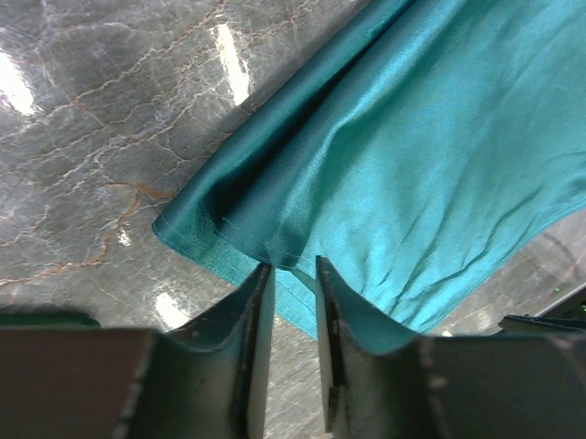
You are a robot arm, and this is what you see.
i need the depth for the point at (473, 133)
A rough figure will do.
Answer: approx. 0.20 m
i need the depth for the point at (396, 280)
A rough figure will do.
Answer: approx. 0.24 m
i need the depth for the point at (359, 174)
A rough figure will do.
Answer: approx. 0.18 m
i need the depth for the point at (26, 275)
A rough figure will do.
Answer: approx. 0.14 m
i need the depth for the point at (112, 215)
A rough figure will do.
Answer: approx. 0.14 m
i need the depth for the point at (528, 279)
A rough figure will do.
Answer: approx. 0.35 m
